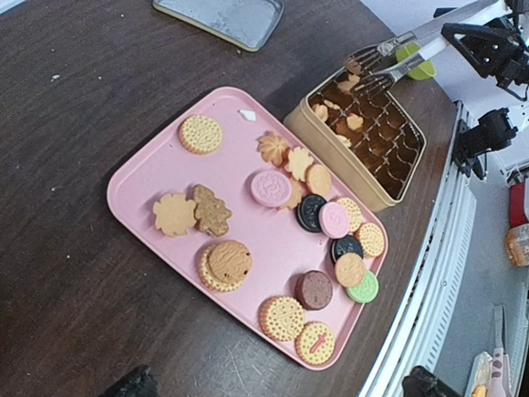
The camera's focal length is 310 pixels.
- breadth of the ruffled tan cookie at (273, 148): 35 mm
- Distance (the black cookie at (307, 210), the tan swirl cookie at (173, 210)): 153 mm
